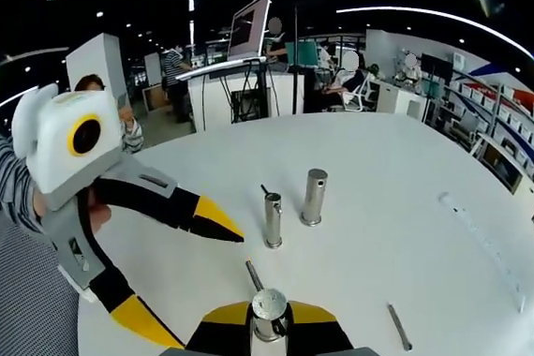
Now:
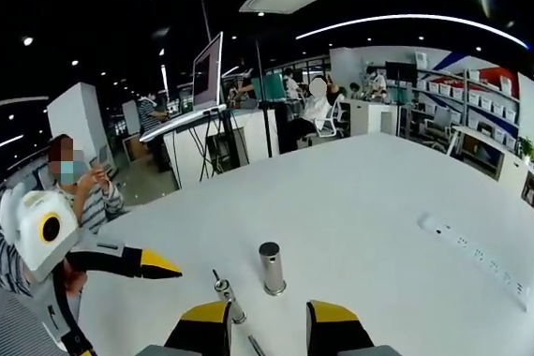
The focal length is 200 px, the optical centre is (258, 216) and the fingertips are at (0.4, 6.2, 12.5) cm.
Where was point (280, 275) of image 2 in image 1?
[319, 207]
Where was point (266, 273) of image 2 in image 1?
[308, 200]
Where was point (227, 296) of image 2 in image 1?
[276, 208]
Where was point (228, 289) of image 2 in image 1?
[278, 201]
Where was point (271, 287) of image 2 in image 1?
[307, 217]
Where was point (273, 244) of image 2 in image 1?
[321, 171]
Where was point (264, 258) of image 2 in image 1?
[312, 182]
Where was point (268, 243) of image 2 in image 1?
[316, 169]
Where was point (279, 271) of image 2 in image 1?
[320, 201]
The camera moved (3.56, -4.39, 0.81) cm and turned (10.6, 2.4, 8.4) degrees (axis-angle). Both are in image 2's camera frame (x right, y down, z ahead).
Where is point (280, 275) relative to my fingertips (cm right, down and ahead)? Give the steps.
Same point in image 1: (319, 207)
Lens distortion: too large to triangulate
Depth by eye ≈ 20.1 cm
Right of the camera ≈ 2.3 cm
Down from the camera ≈ 6.3 cm
From the fingertips = (right, down, depth) − fingertips = (2.3, 6.3, 20.1) − (0.4, 6.2, 12.5) = (1.9, 0.1, 7.6) cm
Between the fingers? no
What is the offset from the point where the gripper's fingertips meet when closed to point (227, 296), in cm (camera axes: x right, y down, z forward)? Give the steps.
Same point in image 1: (276, 208)
Lens distortion: too large to triangulate
Depth by eye ≈ 15.7 cm
Right of the camera ≈ -2.6 cm
Down from the camera ≈ 6.8 cm
From the fingertips = (right, down, depth) − fingertips = (-2.6, 6.8, 15.7) − (0.4, 6.2, 12.5) = (-3.0, 0.6, 3.2) cm
Between the fingers? no
